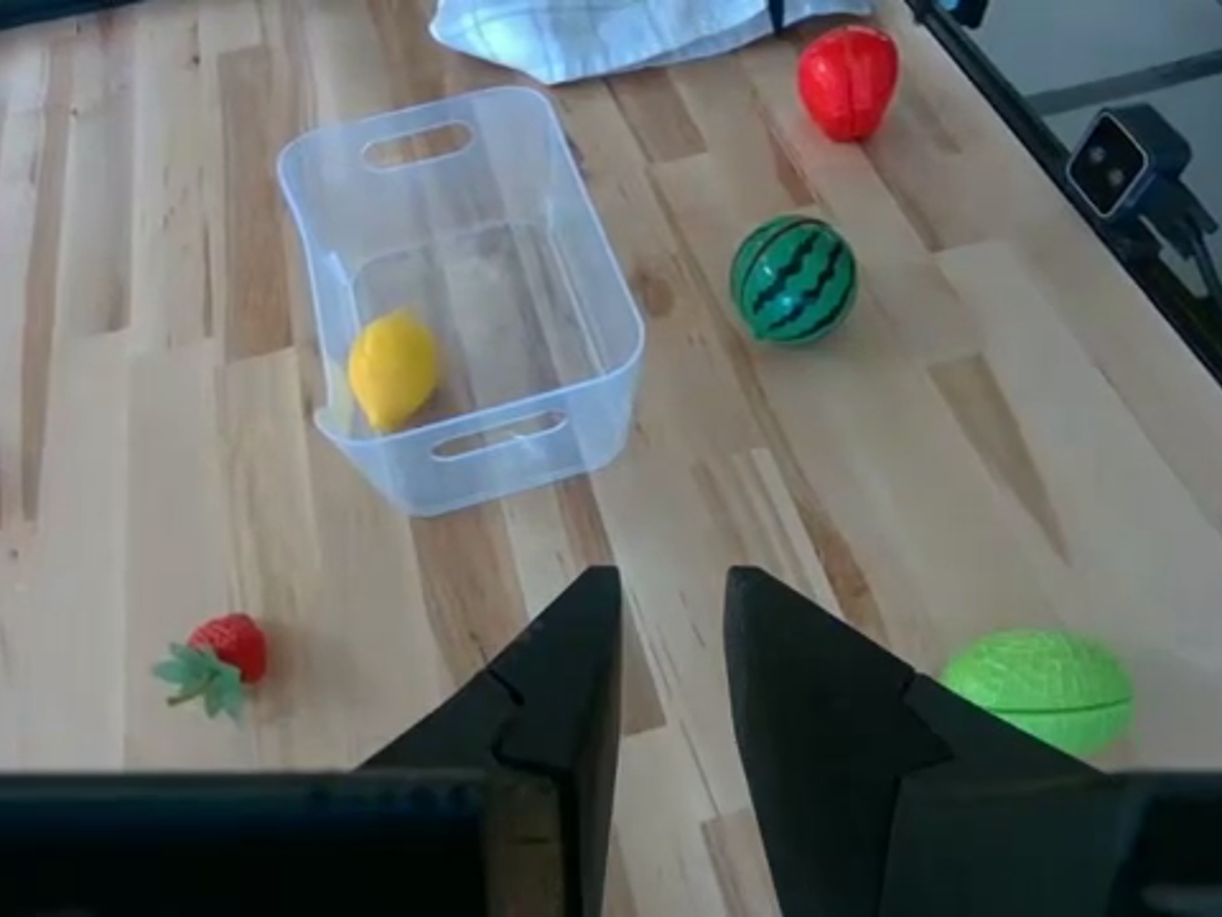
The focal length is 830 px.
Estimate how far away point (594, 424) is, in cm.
36.9
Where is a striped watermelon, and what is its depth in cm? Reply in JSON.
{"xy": [795, 258], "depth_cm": 39.4}
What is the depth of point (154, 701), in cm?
35.5
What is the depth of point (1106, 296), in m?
0.440
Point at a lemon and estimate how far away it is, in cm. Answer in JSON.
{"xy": [388, 365], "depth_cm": 39.1}
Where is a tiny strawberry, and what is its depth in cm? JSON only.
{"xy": [217, 663], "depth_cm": 33.1}
